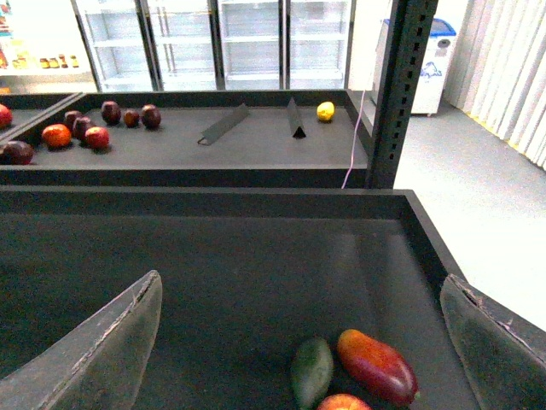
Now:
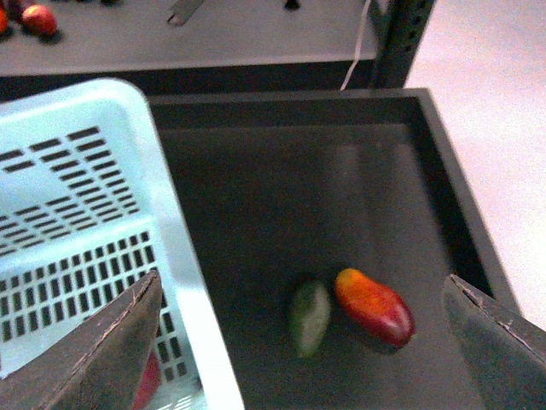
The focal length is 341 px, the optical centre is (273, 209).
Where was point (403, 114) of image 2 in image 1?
[394, 211]
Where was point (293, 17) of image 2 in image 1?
[300, 142]
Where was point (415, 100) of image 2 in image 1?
[402, 197]
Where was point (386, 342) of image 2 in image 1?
[389, 401]
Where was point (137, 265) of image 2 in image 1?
hidden
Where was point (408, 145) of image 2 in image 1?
[399, 235]
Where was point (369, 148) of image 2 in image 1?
[366, 236]
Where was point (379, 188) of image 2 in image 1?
[376, 267]
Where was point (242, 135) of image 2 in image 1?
[254, 222]
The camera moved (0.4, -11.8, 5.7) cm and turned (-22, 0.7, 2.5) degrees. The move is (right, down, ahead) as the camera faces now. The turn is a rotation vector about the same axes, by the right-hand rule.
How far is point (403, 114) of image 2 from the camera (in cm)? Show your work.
Match in image 1: (394, 211)
Lens distortion: small
Corrected for the turn = (394, 211) rotated by (22, -0.7, -2.5) degrees = (396, 68)
Shift in y = 68 - 114 = -46 px
Pixels from centre = 68 - 209 = -141 px
Depth = (focal length × move down - pixels from centre × move ahead) / shift = (341 × (-11.8) - (-141) × 5.7) / (-46) = (-4023.8 - (-803.7)) / (-46) = -3220.1 / (-46) = 70.0 cm
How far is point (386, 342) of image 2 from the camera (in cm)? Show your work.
Match in image 1: (389, 401)
Lens distortion: small
Corrected for the turn = (389, 401) rotated by (22, -0.7, -2.5) degrees = (375, 249)
Shift in y = 249 - 342 = -93 px
Pixels from centre = 249 - 209 = 40 px
Depth = (focal length × move down - pixels from centre × move ahead) / shift = (341 × (-11.8) - 40 × 5.7) / (-93) = (-4023.8 - 228) / (-93) = -4251.8 / (-93) = 45.7 cm
